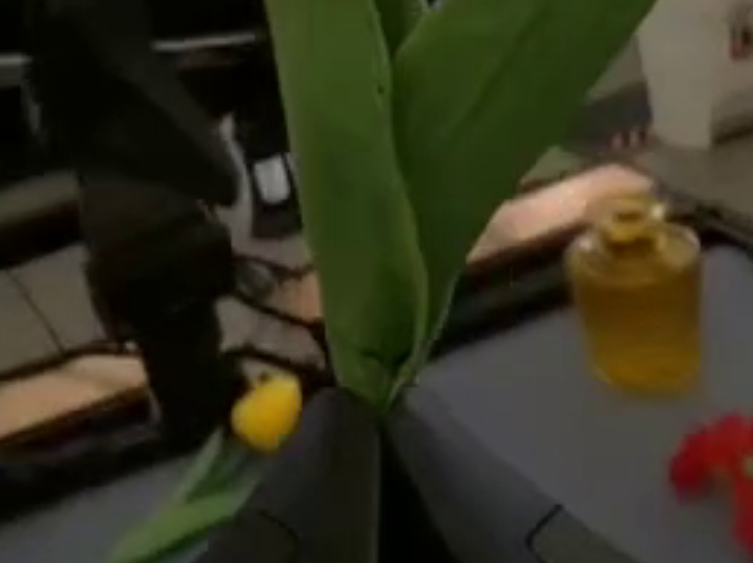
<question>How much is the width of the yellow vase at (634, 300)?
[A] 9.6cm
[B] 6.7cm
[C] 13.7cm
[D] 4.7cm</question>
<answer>[B] 6.7cm</answer>
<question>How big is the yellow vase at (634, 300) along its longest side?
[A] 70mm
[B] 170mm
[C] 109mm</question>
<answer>[C] 109mm</answer>
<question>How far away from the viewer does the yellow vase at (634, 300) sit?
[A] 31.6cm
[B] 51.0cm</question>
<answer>[B] 51.0cm</answer>
